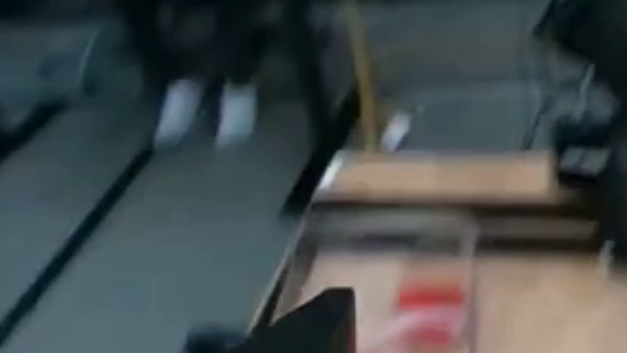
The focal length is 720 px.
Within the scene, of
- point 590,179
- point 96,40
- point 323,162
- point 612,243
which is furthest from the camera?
point 96,40

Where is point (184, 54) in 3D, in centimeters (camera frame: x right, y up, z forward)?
(-47.4, 46.3, 286.1)

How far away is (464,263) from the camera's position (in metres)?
0.73

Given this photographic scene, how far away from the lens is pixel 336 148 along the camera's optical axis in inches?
99.93

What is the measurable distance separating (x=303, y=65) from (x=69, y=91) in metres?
1.53

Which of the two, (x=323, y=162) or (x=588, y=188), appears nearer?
(x=588, y=188)

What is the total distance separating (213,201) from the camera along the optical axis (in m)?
2.55

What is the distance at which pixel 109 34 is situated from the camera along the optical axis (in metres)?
3.45

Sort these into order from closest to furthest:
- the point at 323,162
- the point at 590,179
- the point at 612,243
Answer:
the point at 590,179 → the point at 612,243 → the point at 323,162

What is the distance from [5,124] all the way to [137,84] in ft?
1.92

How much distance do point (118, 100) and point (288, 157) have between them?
42.71 inches

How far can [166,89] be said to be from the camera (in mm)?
2953

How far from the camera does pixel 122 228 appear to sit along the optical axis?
99.18 inches

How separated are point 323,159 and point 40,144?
4.273ft

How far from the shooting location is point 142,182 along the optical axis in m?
2.75

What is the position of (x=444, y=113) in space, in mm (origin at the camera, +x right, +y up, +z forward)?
(473, 225, 2528)

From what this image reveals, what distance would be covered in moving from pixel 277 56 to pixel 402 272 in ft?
7.59

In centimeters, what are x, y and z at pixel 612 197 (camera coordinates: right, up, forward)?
(21.7, -1.5, 49.2)

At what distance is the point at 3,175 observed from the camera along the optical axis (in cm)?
302.3

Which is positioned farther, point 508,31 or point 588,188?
point 508,31

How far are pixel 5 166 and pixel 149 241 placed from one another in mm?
970

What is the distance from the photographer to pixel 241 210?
246.4cm

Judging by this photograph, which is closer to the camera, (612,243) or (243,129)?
(612,243)
